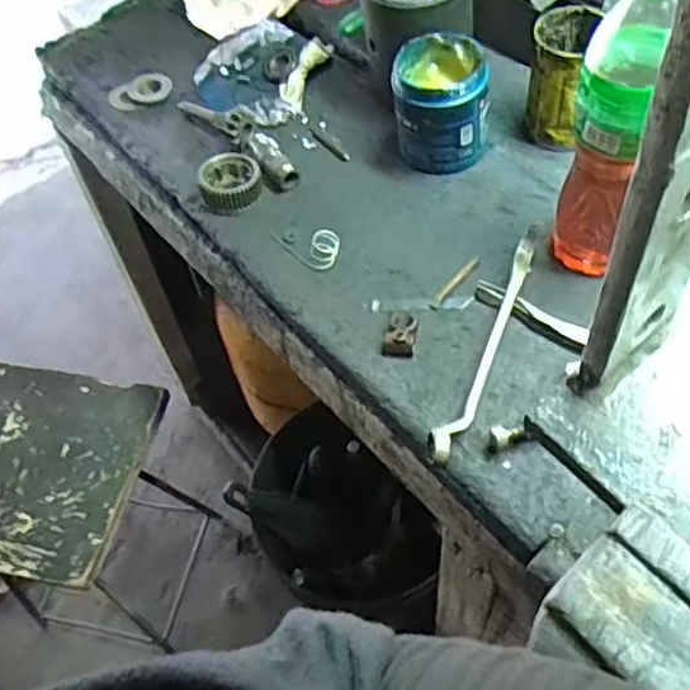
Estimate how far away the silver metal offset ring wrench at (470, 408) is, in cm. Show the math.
Edge pixels: (534, 242), (432, 462)
True size parallel to the image plane: about 20.2 cm
Apparent size = sqrt((534 - 432)^2 + (462 - 242)^2) = 242 px
Focal length: about 740 px
Depth = focal length * true size / apparent size = 740 * 20.2 / 242 = 61.8 cm
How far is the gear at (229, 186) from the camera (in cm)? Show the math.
Edge pixels: (197, 182), (262, 182)
True size parallel to the image plane: about 6.8 cm
Apparent size = 262 - 197 = 65 px
Depth = focal length * true size / apparent size = 740 * 6.8 / 65 = 77.4 cm
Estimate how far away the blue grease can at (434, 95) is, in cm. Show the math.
Edge pixels: (439, 32), (439, 174)
True size parallel to the image plane: about 14.0 cm
Apparent size = 174 - 32 = 142 px
Depth = focal length * true size / apparent size = 740 * 14.0 / 142 = 73.0 cm
